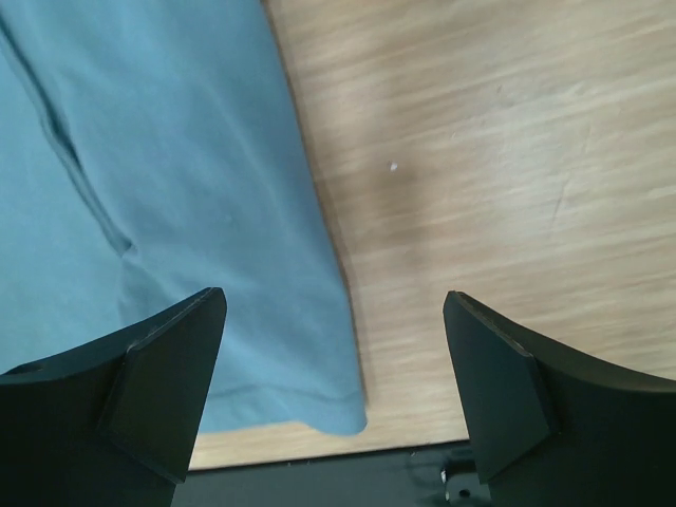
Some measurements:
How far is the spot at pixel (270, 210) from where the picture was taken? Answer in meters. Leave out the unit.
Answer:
0.206
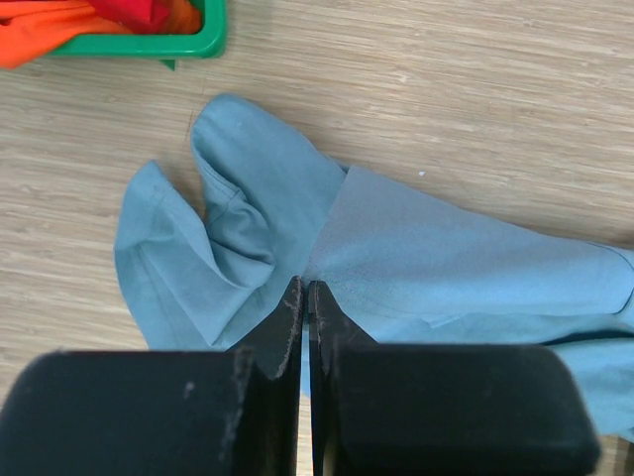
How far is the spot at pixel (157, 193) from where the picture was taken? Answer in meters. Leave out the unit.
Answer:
0.287
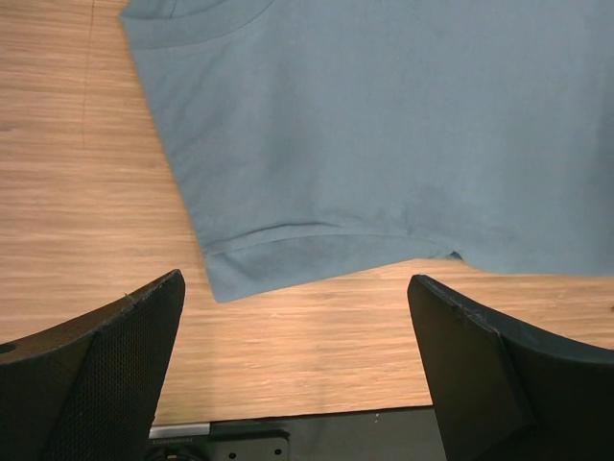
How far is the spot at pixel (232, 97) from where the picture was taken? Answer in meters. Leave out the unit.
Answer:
0.287
